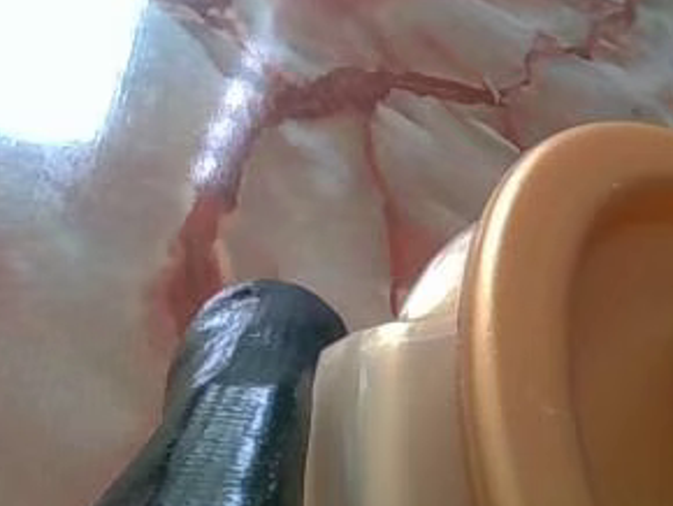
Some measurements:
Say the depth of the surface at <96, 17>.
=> 21.7 centimeters
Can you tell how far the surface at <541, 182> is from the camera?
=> 9.7 centimeters
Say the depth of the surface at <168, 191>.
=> 18.5 centimeters
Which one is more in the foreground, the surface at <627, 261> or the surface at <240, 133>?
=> the surface at <627, 261>
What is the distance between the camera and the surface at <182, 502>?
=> 6.8 centimeters
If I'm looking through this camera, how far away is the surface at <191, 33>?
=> 22.9 centimeters
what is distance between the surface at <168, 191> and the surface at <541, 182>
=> 10.3 centimeters
